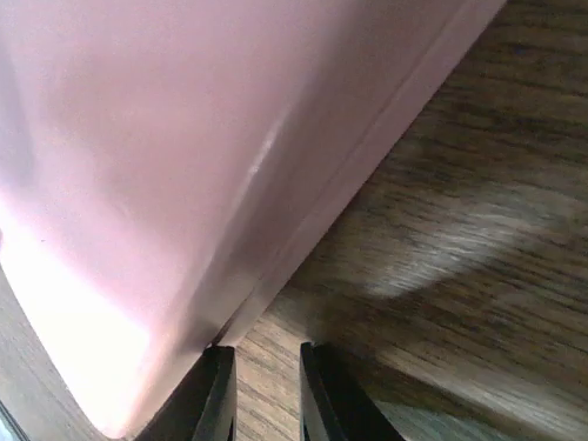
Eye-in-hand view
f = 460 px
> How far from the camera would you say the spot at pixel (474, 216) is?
64 mm
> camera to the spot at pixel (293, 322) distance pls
99 mm
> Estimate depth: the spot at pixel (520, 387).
69 mm
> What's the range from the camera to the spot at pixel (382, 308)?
81 mm
